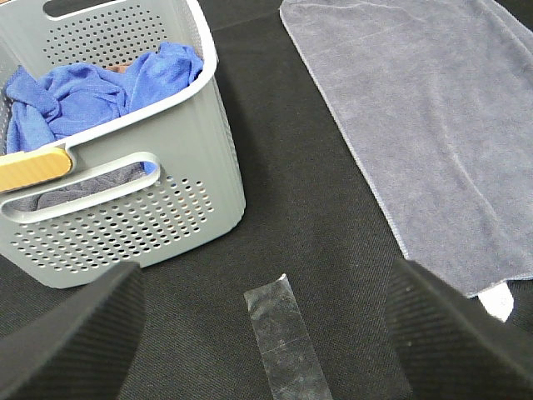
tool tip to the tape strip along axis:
18.3 centimeters
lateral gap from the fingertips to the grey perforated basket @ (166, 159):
left 7.5 centimeters
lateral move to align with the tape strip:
right 1.9 centimeters
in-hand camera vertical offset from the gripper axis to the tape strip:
down 18.8 centimeters
